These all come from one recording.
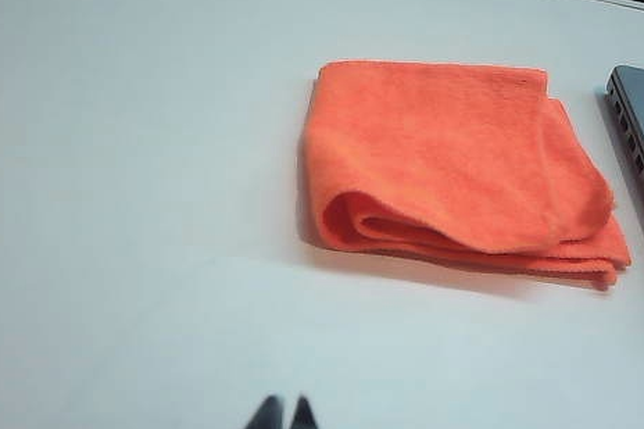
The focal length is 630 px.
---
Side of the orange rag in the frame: right.
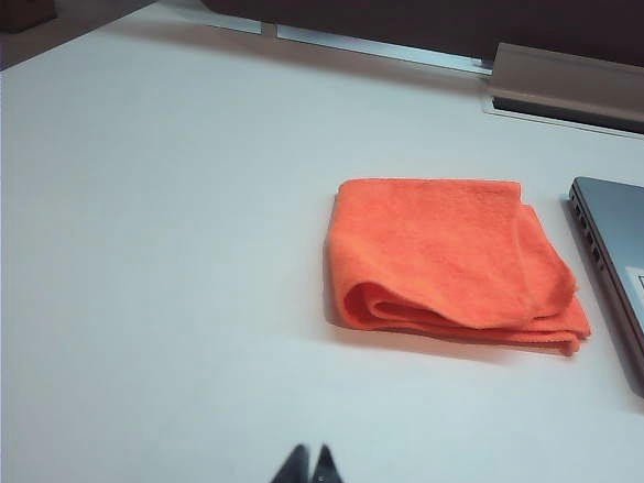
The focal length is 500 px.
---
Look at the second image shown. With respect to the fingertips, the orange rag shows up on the right side of the frame.
